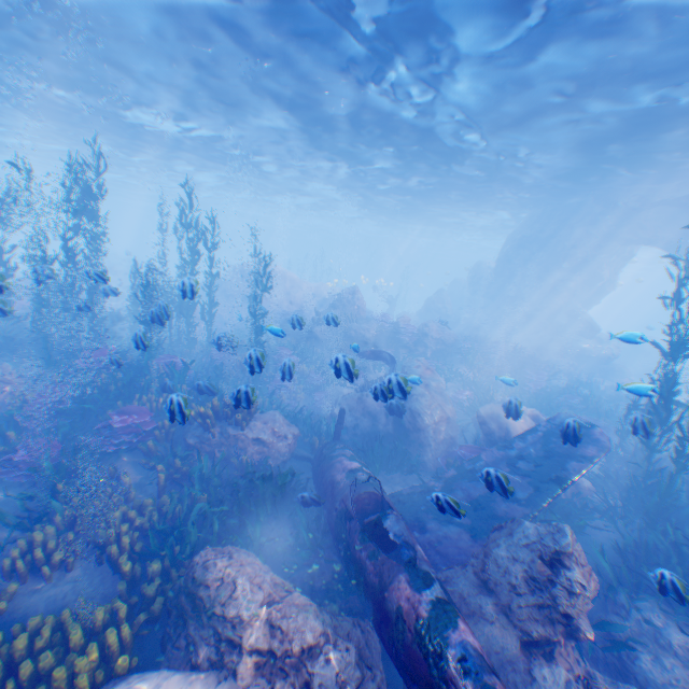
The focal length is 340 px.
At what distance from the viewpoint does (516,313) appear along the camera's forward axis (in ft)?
98.6

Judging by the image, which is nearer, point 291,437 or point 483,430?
point 291,437

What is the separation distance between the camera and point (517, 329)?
29.6 meters

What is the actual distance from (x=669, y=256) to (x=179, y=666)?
15.8 meters

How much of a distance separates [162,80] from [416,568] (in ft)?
64.9

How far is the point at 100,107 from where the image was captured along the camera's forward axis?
1878 cm

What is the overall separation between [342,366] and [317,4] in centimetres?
1009

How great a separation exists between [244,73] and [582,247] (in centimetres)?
2393

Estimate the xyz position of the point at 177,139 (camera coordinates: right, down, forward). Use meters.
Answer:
(-10.99, -13.47, 22.62)

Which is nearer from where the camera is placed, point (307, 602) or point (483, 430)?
point (307, 602)

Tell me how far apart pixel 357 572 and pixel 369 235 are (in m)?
63.7

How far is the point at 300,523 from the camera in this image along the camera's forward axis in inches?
304

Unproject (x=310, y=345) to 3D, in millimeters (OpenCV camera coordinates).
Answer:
(-2146, 34, 21797)

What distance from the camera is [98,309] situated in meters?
13.8

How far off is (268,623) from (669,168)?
2485cm

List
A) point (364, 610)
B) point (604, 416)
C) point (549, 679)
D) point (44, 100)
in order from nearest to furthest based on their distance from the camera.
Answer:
point (549, 679) < point (364, 610) < point (604, 416) < point (44, 100)

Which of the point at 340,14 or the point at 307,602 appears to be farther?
the point at 340,14

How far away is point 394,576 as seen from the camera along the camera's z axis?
4.73 meters

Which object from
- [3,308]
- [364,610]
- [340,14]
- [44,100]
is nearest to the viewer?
[364,610]

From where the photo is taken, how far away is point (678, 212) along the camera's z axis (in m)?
20.7

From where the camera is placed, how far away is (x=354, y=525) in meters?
6.08

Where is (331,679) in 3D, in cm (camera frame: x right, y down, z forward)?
(-16, 397, 408)

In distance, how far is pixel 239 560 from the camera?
5109mm
